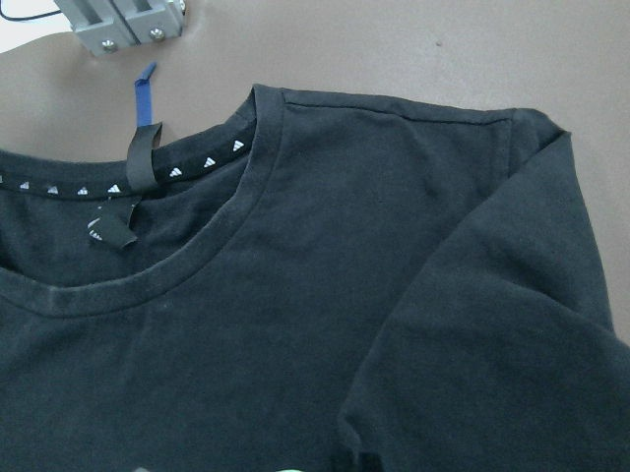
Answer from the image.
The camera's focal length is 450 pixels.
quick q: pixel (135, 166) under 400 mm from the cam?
Yes
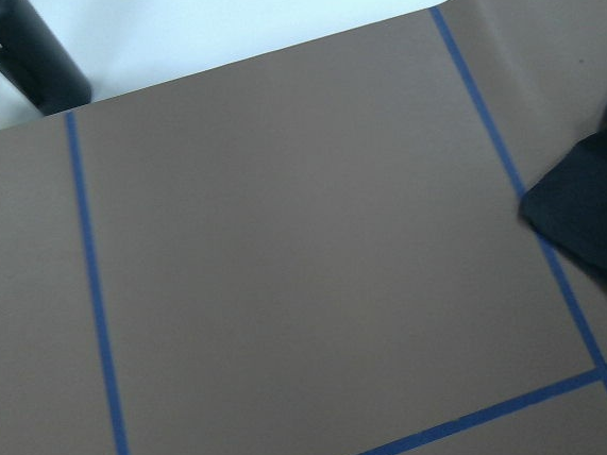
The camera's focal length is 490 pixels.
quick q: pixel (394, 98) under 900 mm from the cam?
Yes
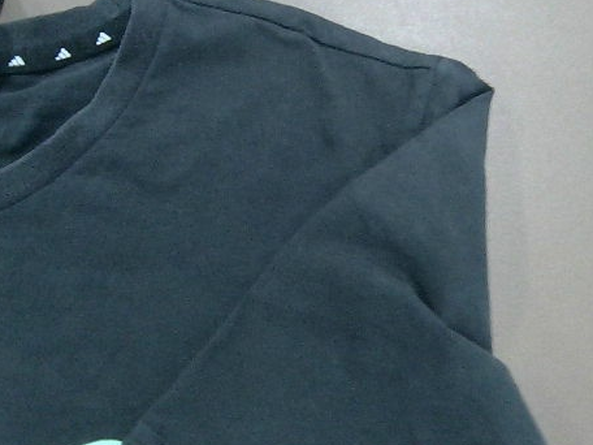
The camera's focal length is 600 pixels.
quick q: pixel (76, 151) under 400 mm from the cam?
Yes
